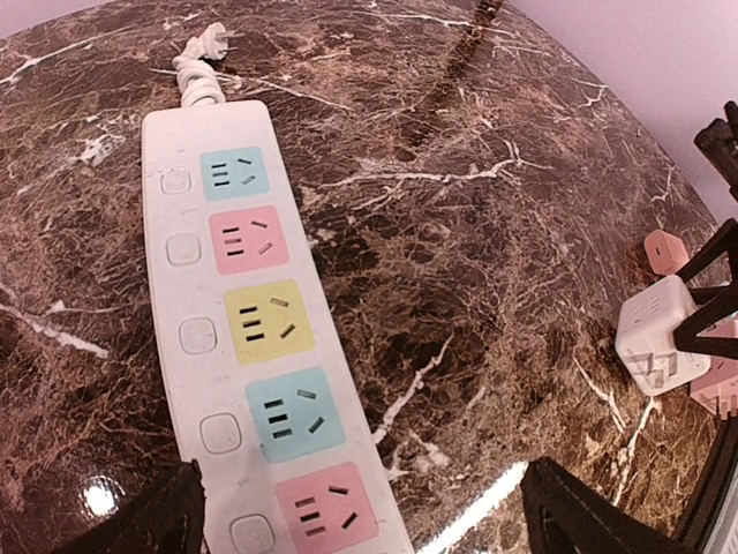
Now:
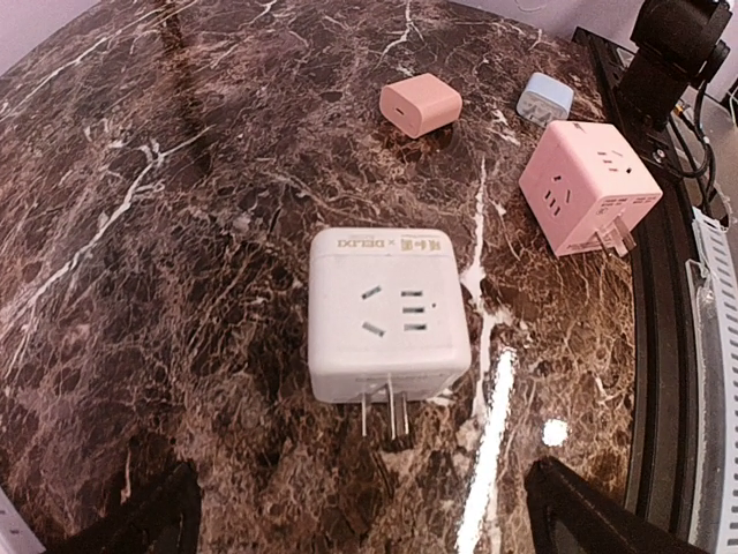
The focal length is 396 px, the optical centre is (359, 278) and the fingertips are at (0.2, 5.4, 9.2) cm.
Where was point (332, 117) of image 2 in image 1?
[619, 223]
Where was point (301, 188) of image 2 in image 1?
[597, 255]
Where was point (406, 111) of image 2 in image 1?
[662, 254]
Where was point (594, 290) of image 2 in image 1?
[696, 429]
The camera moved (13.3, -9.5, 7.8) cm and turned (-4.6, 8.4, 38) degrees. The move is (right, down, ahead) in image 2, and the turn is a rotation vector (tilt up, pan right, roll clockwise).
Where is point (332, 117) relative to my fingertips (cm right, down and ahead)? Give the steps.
Match in image 1: (619, 223)
Lens distortion: too large to triangulate
Depth by eye ≈ 27.0 cm
Right of the camera ≈ -1.9 cm
Down from the camera ≈ -11.7 cm
From the fingertips = (right, down, depth) − fingertips = (-1.9, -11.7, 27.0) − (0.2, 5.4, 9.2) = (-2.1, -17.1, 17.8) cm
Between the fingers? no
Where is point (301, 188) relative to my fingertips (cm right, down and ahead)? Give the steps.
Match in image 1: (597, 255)
Lens distortion: too large to triangulate
Depth by eye ≈ 23.3 cm
Right of the camera = (x − centre x) × depth ÷ focal length = (301 − 359) × 23.3 ÷ 396 = -3.4 cm
Down from the camera = (y − centre y) × depth ÷ focal length = (188 − 278) × 23.3 ÷ 396 = -5.3 cm
From the fingertips = (right, down, depth) − fingertips = (-3.4, -5.3, 23.3) − (0.2, 5.4, 9.2) = (-3.6, -10.7, 14.1) cm
Between the fingers? no
